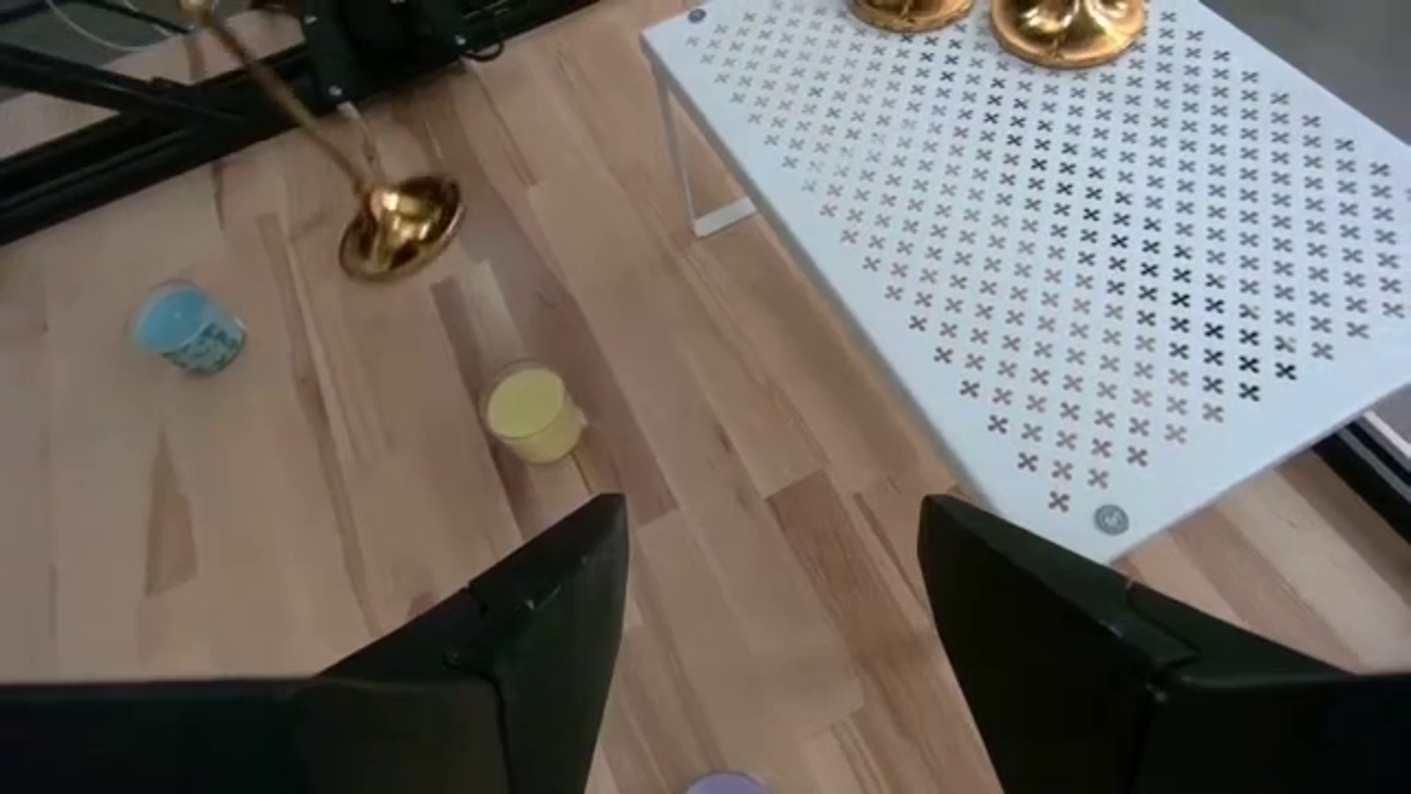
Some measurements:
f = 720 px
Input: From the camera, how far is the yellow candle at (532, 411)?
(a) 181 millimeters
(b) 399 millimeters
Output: b
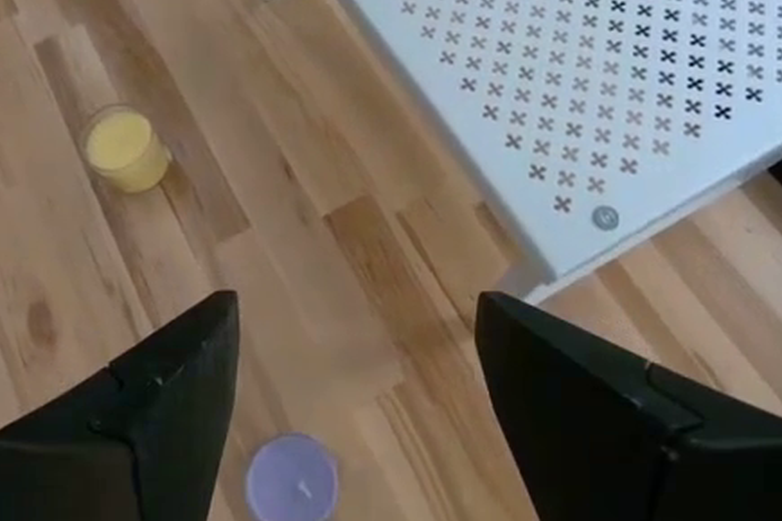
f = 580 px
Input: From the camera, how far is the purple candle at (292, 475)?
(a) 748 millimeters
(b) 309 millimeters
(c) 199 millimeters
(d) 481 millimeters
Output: b
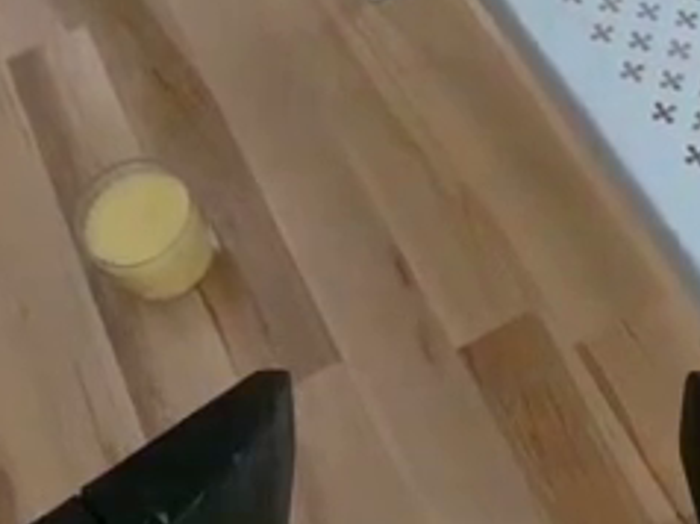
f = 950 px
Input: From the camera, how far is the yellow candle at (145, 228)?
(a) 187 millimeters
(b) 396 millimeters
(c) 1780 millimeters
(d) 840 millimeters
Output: b
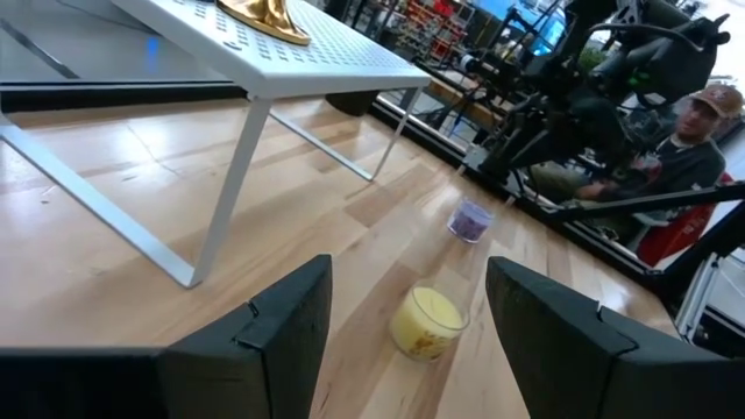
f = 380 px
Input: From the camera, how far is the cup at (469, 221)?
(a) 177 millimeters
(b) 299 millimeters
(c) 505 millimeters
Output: c
